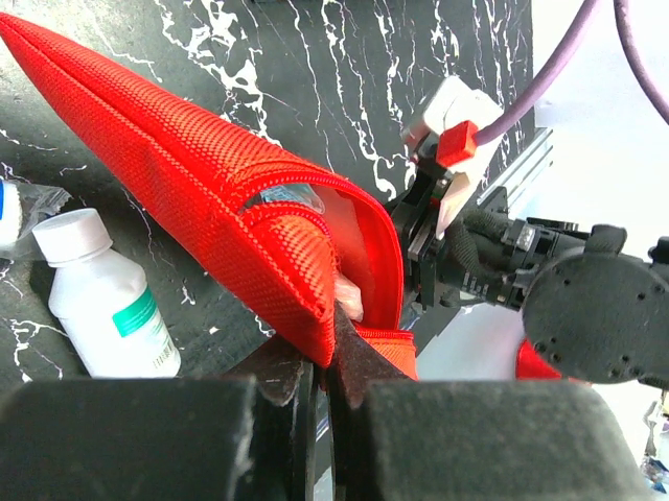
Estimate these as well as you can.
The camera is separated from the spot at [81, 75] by 4.5 inches.
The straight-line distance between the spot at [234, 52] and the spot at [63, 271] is 6.6 inches.
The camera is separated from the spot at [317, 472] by 16.1 inches.
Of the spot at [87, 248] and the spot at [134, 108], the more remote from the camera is the spot at [87, 248].
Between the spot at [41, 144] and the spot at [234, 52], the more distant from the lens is the spot at [234, 52].
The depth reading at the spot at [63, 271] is 7.4 inches.
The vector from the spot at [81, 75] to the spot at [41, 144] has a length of 4.3 inches.
